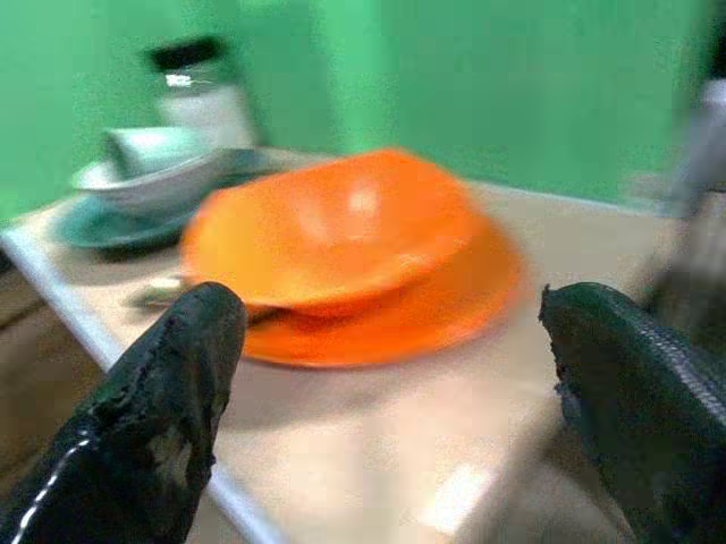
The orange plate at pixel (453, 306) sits 0.265 m from the camera.
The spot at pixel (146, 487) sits 0.061 m from the camera.
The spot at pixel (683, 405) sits 0.060 m from the camera.
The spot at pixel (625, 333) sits 0.072 m from the camera.
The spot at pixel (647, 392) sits 0.066 m from the camera.
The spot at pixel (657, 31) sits 0.268 m from the camera.
